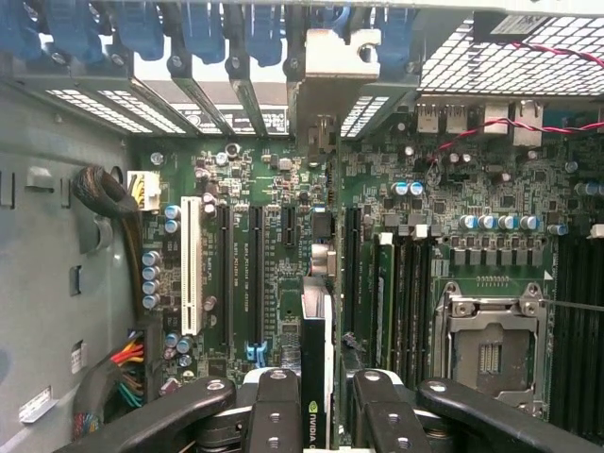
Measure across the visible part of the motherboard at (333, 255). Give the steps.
Actual size ≈ 27.4 cm
Opposite edges: (144, 240), (557, 273)
Apparent size = sqrt((557 - 144)^2 + (273 - 240)^2) = 414 px
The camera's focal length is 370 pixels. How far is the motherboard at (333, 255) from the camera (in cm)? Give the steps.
Distance = focal length * actual size / apparent size = 370 * 27.4 / 414 = 24.5 cm
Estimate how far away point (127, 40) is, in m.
0.117
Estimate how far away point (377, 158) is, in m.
0.240
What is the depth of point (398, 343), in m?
0.245
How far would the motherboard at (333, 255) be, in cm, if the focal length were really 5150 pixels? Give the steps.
Distance = focal length * actual size / apparent size = 5150 * 27.4 / 414 = 340.8 cm
